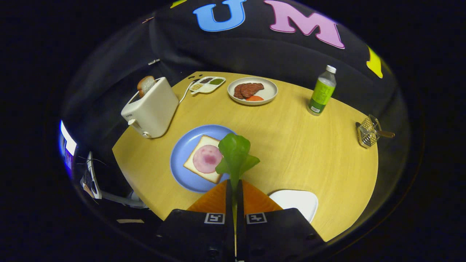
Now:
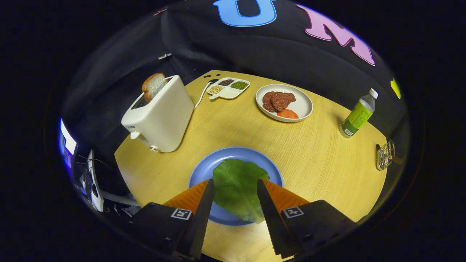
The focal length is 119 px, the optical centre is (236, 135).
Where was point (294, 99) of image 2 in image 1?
[262, 88]
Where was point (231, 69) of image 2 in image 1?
[211, 69]
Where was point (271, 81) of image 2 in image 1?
[245, 76]
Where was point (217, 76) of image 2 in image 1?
[200, 76]
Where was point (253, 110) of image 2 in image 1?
[226, 99]
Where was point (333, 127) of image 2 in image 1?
[300, 107]
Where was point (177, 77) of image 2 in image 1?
[164, 78]
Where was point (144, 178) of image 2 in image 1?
[137, 162]
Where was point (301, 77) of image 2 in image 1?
[272, 69]
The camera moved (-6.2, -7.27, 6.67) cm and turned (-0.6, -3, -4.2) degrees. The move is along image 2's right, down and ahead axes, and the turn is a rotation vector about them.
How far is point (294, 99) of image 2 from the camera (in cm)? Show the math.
Same point in image 1: (262, 88)
Lens distortion: too large to triangulate
Estimated depth ≈ 38.3 cm
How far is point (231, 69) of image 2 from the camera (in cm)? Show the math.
Same point in image 1: (211, 69)
Lens distortion: too large to triangulate
Estimated depth ≈ 63.7 cm
